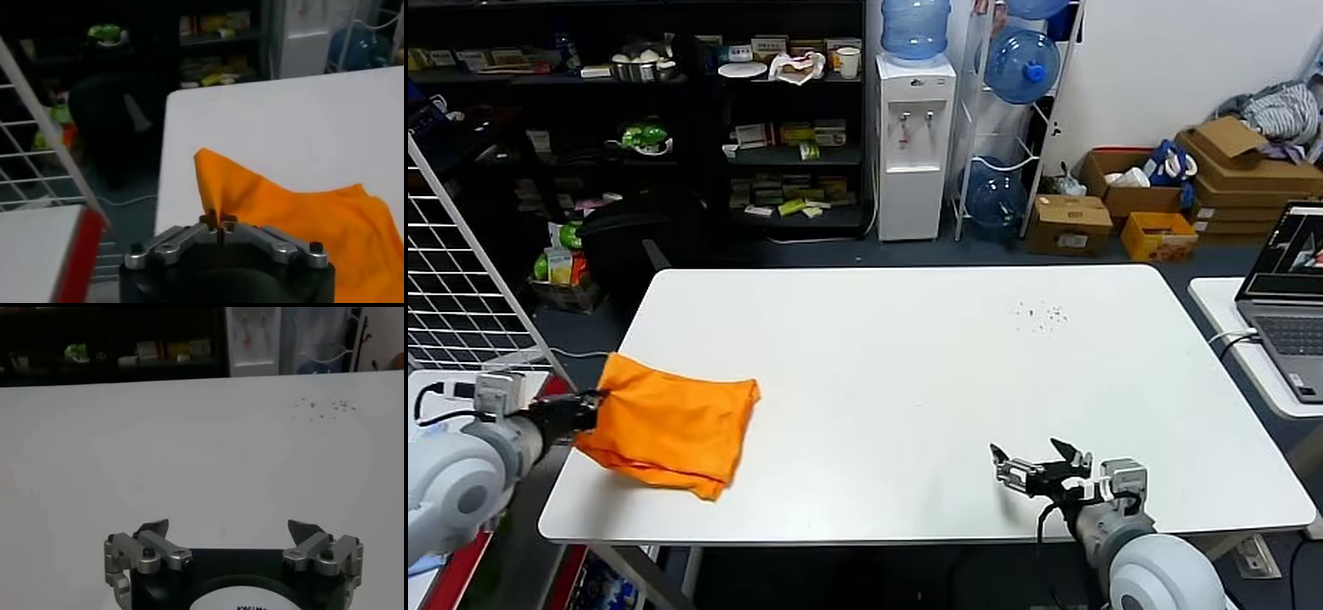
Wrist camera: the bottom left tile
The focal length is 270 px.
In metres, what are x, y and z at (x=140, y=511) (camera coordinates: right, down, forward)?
(-0.077, 0.066, 0.340)

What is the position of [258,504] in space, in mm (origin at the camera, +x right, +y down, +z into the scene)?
(69, 55, 323)

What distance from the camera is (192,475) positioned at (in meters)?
0.381

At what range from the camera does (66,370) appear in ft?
5.864

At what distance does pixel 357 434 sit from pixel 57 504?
44.8 centimetres

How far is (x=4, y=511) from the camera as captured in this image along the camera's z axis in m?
0.375

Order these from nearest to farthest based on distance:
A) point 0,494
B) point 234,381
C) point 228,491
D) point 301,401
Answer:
point 228,491 < point 0,494 < point 301,401 < point 234,381

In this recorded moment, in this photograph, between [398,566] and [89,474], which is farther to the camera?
[89,474]

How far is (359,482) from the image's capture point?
327 millimetres

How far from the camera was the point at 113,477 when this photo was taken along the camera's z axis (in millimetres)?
399

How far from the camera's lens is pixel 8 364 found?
1.974 meters

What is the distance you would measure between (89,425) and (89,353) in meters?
1.025

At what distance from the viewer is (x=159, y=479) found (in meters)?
0.384

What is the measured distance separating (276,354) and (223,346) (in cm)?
33.2

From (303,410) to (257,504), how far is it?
241mm

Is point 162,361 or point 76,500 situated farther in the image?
point 162,361

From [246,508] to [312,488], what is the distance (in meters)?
0.088

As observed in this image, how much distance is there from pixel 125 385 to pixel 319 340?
5.331 ft

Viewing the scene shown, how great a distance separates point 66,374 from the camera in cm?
171.7

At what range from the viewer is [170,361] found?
5.977 ft

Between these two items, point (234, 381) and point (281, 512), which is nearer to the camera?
point (281, 512)

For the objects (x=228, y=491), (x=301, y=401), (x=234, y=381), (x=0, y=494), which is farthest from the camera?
(x=234, y=381)

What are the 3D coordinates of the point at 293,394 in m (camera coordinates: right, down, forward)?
(0.184, -0.130, 0.533)
